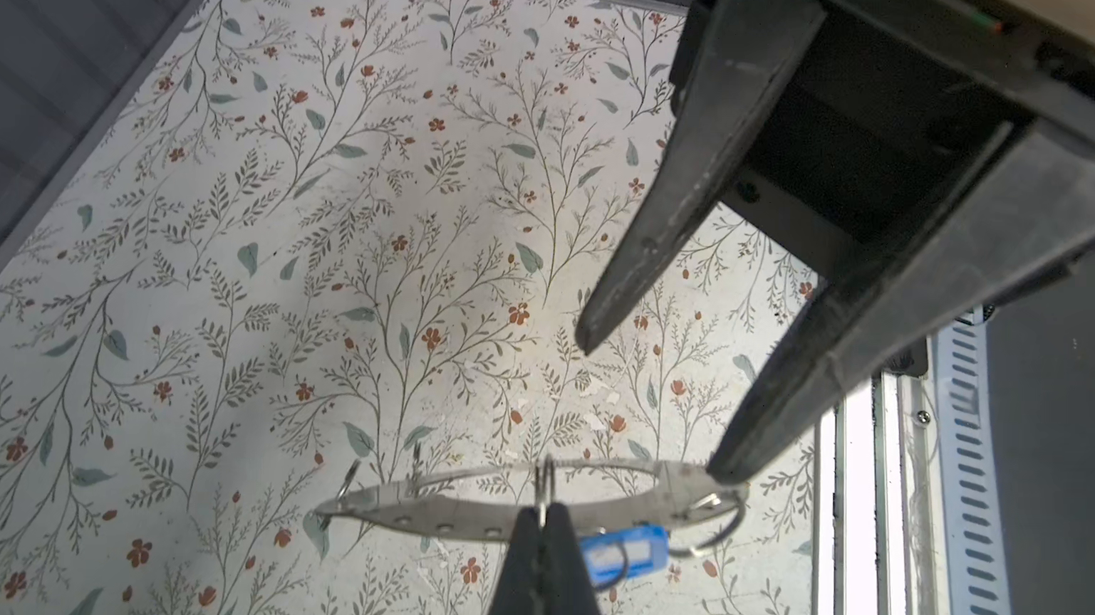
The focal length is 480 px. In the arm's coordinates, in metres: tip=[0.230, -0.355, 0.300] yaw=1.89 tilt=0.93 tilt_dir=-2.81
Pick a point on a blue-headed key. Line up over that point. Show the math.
Blue-headed key: at (626, 552)
Spot straight below the gripper: (546, 521)
Gap right in the picture ≈ 0.020 m
Gap up in the picture ≈ -0.004 m
Picture right, in the arm's axes = (cos(yaw), sin(yaw)) = (cos(1.89), sin(1.89)) = (-0.314, 0.949)
Picture up, in the arm's axes = (-sin(yaw), cos(yaw)) = (-0.949, -0.314)
Move = gap right · picture right + gap up · picture up = 0.020 · (-0.314, 0.949) + (-0.004) · (-0.949, -0.314) = (-0.002, 0.020) m
Target = tip + move = (0.230, -0.355) + (-0.002, 0.020) = (0.228, -0.335) m
Length of the move = √((-0.002)² + 0.020²) = 0.02010 m
Lined up before moving (within 0.02 m)? 0.02010 ≥ 0.02, so no
